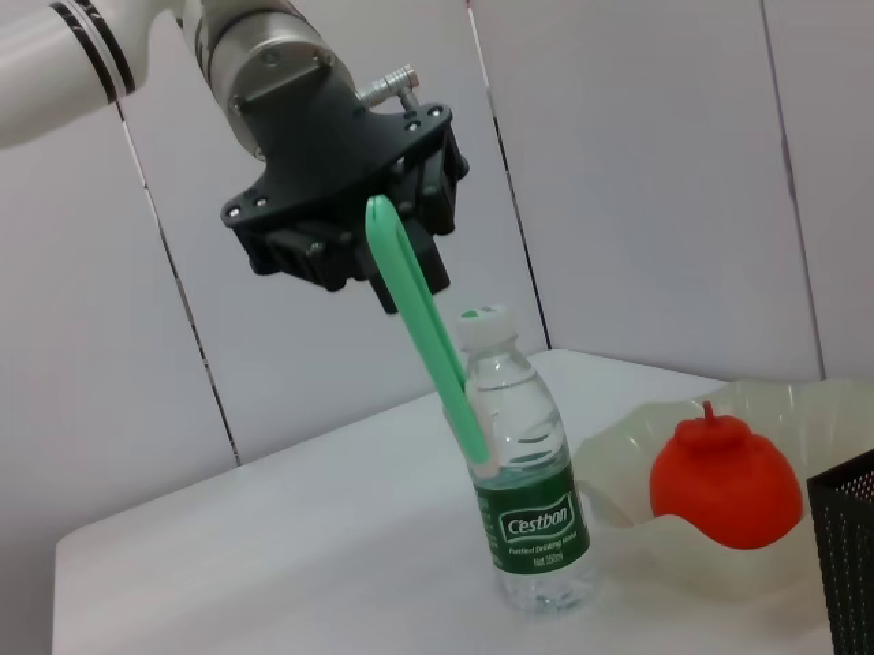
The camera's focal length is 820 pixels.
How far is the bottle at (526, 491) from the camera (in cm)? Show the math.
Actual span ≈ 17.7 cm
Endpoints: (483, 307), (554, 610)
Span in the image = √((554 - 483)² + (610 - 307)²) = 311 px
Depth = focal length × actual span / span in the image = 820 × 17.7 / 311 = 46.7 cm
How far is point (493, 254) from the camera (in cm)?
99.9
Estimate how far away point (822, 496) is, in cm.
31.9
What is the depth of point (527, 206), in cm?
98.4
